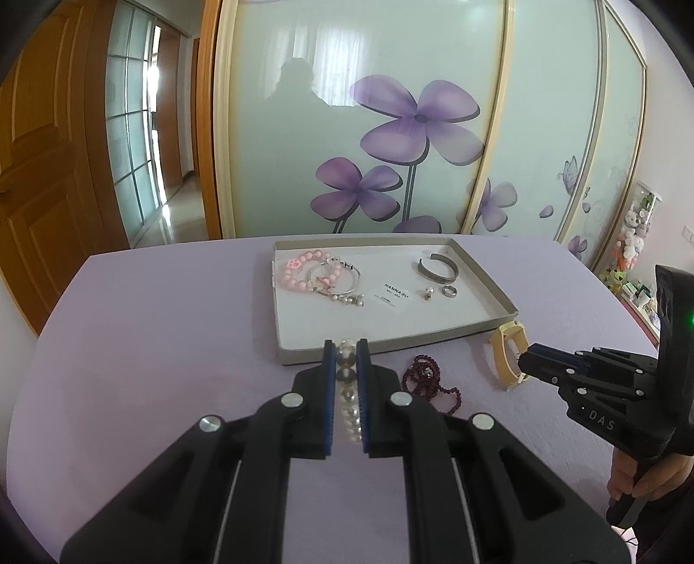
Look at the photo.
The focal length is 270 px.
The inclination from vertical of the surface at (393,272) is 88 deg.
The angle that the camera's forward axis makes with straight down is 52 deg.
